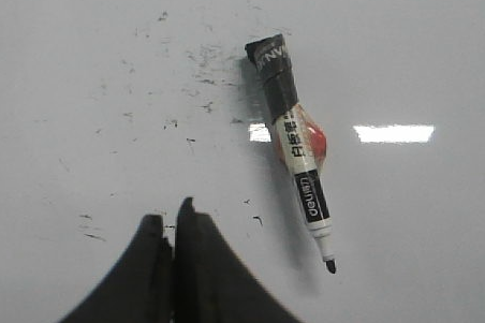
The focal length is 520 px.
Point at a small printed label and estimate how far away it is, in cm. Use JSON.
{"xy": [312, 199], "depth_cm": 28.3}
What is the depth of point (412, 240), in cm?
31.3
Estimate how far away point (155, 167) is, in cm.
32.4
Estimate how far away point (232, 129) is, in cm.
32.3
